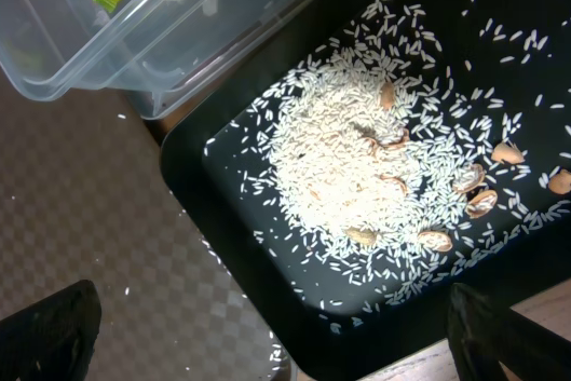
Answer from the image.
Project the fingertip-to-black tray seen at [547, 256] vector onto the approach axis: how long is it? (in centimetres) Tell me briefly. Approx. 8.3 centimeters.
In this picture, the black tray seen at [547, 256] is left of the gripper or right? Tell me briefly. Right, that's it.
